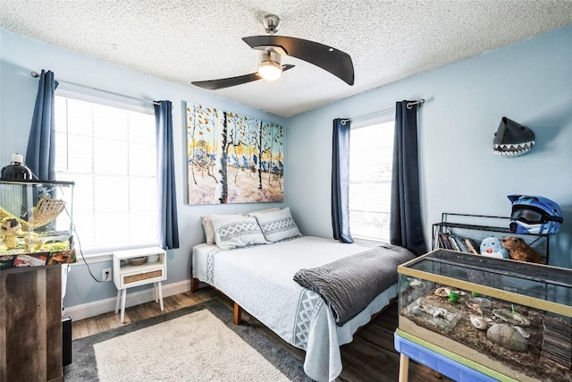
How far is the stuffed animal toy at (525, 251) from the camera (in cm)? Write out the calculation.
Edges: (502, 239), (544, 263)
True span ≈ 36.8 cm
Span in pixels = sqrt((544 - 502)^2 + (263 - 239)^2) = 48 px
Focal length ≈ 230 px
Depth = focal length * true span / span in pixels = 230 * 36.8 / 48 = 176.3 cm
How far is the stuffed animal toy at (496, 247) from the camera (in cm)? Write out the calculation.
Edges: (479, 252), (507, 252)
True span ≈ 22.6 cm
Span in pixels = 507 - 479 = 28 px
Depth = focal length * true span / span in pixels = 230 * 22.6 / 28 = 185.6 cm
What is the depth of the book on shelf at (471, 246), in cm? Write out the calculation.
Edges: (465, 237), (475, 254)
True span ≈ 16.8 cm
Span in pixels = sqrt((475 - 465)^2 + (254 - 237)^2) = 20 px
Depth = focal length * true span / span in pixels = 230 * 16.8 / 20 = 193.2 cm
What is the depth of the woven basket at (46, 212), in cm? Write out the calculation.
Edges: (59, 199), (31, 228)
True span ≈ 24.8 cm
Span in pixels = sqrt((59 - 31)^2 + (228 - 199)^2) = 40 px
Depth = focal length * true span / span in pixels = 230 * 24.8 / 40 = 142.6 cm
